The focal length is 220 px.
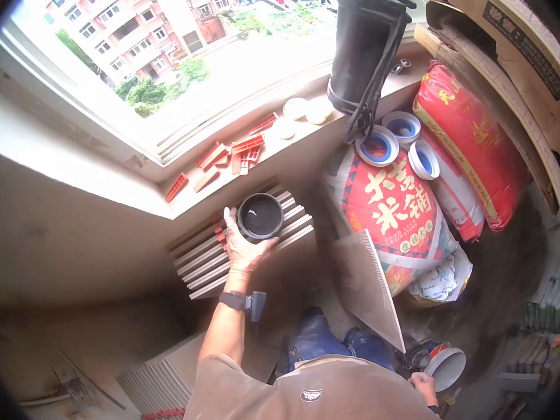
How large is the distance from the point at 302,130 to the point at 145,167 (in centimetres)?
36.2

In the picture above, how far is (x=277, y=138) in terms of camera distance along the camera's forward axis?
1.554 feet

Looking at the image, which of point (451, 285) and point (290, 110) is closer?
point (290, 110)

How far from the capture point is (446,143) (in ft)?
1.549

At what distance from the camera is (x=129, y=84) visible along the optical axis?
6.773 metres

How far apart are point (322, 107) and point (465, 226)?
0.638 m

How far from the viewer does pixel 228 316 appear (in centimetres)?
38.2

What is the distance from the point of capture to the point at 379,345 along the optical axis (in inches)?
26.20

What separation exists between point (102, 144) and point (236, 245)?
1.159ft

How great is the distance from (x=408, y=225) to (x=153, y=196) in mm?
663

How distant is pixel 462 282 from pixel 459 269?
5.8 cm

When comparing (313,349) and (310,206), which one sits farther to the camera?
(310,206)

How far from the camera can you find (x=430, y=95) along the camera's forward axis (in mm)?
436

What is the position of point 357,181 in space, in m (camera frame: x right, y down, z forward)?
(0.217, -0.078, 0.573)

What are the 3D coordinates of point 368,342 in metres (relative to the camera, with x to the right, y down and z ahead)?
(0.355, 0.534, 0.697)

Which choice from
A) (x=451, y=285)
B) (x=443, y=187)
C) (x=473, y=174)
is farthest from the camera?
(x=451, y=285)

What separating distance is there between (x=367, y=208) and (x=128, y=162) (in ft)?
1.965

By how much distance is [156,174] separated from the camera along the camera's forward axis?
0.433m

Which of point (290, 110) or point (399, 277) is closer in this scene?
point (290, 110)

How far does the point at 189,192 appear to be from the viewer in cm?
47.2

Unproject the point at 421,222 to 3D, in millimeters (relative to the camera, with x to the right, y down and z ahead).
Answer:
(422, 40, 542)

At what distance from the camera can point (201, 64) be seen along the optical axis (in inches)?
249.66

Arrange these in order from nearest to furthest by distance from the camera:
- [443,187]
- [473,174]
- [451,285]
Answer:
[473,174] → [443,187] → [451,285]
